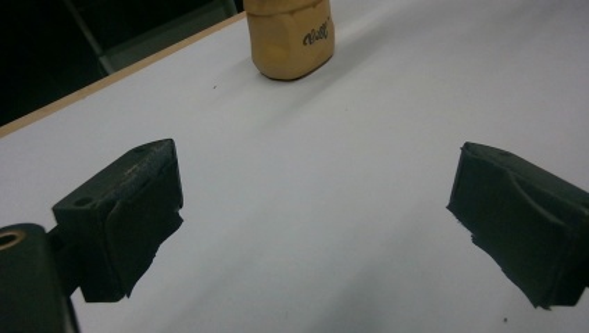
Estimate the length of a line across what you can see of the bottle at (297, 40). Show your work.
Actual size ~ 7.8 cm
Opposite edges: (250, 40), (334, 40)
Size in the image = 334 - 250 = 84 px
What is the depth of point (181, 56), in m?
0.394
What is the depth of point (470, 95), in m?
0.221
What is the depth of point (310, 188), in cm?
18.4
